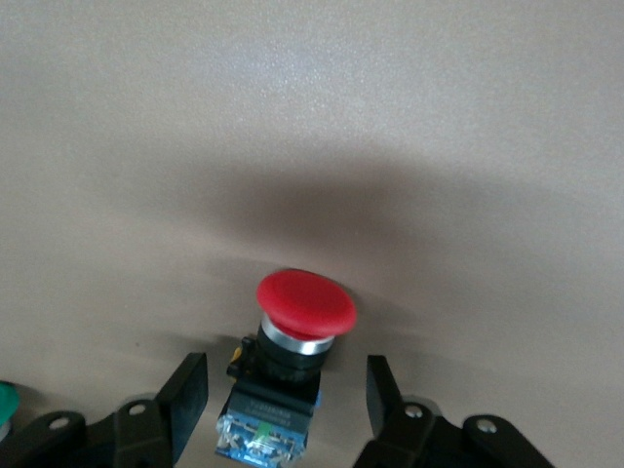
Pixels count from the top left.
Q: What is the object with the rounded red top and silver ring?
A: A red push button
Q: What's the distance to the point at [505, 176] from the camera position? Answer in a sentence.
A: The camera sees the point at [505, 176] at a depth of 14.5cm.
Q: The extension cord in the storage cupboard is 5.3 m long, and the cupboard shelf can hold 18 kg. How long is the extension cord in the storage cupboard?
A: 5.3 m
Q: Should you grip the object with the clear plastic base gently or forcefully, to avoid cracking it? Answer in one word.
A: Gently
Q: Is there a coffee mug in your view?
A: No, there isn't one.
